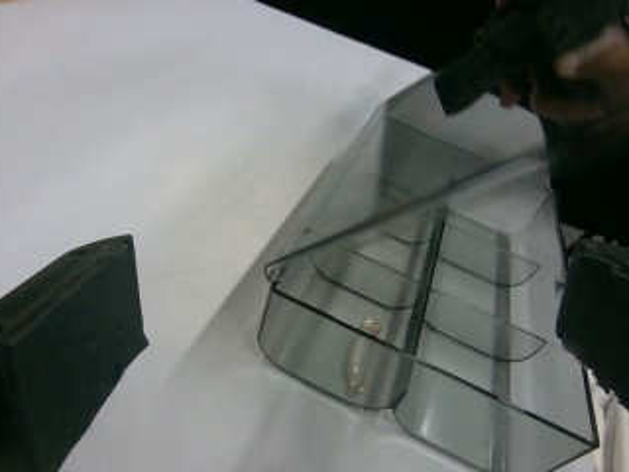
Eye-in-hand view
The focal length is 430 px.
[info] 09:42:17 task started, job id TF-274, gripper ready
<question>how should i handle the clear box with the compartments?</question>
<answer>hold it gently by its sides and keep it level so nothing inside slides around.</answer>
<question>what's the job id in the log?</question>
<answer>the job id is TF-274.</answer>
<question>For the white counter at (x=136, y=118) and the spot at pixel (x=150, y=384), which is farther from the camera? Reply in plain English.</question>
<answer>The white counter at (x=136, y=118) is more distant.</answer>
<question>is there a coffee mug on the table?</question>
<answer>no, there isn't</answer>
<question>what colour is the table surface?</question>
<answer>white</answer>
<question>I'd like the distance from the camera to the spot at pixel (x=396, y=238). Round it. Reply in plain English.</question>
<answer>The depth is 27 centimeters.</answer>
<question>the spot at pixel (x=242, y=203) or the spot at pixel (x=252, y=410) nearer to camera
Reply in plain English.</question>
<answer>Pretty sure it's the spot at pixel (x=252, y=410).</answer>
